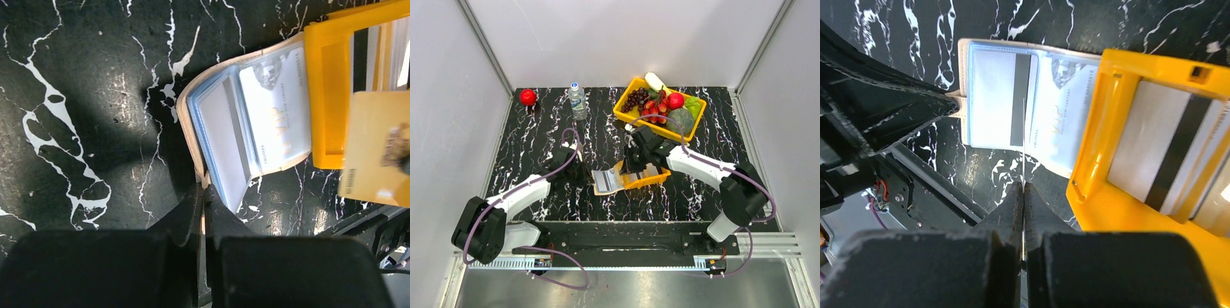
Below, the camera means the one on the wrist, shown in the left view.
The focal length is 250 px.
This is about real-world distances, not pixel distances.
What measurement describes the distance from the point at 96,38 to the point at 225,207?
0.378 feet

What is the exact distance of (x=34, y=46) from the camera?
125mm

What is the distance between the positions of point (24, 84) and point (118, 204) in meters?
0.090

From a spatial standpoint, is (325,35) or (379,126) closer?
(379,126)

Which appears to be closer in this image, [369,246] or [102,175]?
[102,175]

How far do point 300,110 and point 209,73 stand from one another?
8.4 cm

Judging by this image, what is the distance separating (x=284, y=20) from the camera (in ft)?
0.637

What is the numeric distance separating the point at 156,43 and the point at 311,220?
0.848 feet

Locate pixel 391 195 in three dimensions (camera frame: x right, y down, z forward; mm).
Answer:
(121, 25, 161)

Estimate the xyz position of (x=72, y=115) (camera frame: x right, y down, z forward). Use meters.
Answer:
(-0.076, -0.023, 0.142)

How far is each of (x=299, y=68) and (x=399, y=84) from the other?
0.489 ft

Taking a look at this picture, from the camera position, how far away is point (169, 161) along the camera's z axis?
18.2 centimetres

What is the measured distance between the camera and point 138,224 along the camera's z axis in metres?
0.185

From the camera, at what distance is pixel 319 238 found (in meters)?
0.033

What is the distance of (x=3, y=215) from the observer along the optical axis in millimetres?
140

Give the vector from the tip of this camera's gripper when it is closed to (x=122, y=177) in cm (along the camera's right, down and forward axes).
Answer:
(-5.4, -0.6, 1.9)

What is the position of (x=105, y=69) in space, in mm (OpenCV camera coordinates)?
(-58, -50, 143)

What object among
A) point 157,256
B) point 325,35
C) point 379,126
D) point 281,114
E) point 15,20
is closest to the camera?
point 157,256

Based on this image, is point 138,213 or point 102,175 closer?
point 102,175

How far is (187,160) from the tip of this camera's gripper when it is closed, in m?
0.044

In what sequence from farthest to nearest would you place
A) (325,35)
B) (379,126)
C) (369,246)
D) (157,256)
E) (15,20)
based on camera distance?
(369,246)
(325,35)
(379,126)
(15,20)
(157,256)

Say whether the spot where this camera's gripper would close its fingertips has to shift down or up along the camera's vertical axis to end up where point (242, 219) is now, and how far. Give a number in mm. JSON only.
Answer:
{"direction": "down", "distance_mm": 41}

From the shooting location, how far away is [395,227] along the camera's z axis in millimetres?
411

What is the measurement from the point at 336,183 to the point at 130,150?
0.830ft

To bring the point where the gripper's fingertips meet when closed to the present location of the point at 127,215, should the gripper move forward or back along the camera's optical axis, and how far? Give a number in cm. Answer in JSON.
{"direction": "forward", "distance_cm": 2.9}

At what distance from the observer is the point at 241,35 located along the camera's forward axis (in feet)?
0.590

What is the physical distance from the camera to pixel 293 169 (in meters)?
0.253
